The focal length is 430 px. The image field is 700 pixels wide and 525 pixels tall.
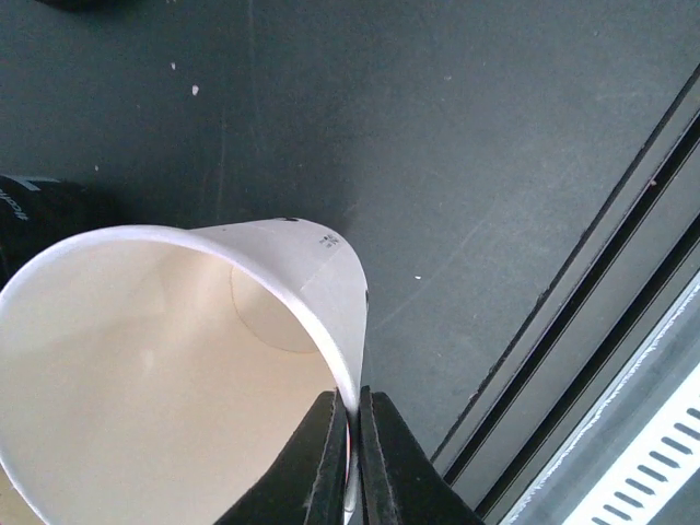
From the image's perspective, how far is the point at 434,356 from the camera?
253 millimetres

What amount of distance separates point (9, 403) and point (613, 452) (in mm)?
287

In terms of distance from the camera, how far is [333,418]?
77 millimetres

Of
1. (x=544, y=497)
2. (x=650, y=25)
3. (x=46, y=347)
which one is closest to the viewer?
(x=46, y=347)

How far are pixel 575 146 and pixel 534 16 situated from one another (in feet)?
0.214

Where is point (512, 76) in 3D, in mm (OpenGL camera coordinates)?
(80, 94, -211)

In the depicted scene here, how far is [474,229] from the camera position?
0.232 m

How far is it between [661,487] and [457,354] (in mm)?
143

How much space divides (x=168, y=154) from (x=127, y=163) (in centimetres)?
2.8

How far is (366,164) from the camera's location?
0.232 metres

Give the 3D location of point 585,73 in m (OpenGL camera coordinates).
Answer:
(0.114, 0.093, -0.206)

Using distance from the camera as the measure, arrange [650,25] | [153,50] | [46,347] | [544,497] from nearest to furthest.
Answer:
[46,347] < [650,25] < [153,50] < [544,497]

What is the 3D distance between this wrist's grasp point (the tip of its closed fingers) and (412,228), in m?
0.155

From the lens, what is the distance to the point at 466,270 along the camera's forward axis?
23.8 centimetres

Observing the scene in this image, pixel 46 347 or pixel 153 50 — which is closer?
pixel 46 347

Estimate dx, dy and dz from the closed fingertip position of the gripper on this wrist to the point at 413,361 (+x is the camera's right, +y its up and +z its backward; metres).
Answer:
(0.037, -0.024, -0.161)

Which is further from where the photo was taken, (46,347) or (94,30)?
(94,30)

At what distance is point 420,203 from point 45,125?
0.229 m

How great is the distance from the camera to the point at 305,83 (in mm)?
227

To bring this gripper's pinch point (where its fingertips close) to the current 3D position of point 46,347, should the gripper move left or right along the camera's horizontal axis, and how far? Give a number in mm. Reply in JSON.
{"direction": "left", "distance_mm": 73}

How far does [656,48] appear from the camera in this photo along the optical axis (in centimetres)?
19.9

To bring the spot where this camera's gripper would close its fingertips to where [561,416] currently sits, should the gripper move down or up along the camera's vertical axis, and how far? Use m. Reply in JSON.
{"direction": "down", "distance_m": 0.055}

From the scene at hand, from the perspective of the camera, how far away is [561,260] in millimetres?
229

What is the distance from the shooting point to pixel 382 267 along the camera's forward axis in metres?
0.245

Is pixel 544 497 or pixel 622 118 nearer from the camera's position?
pixel 622 118

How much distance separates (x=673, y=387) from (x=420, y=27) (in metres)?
0.235

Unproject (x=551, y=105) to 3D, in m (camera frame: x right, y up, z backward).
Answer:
(0.100, 0.079, -0.211)
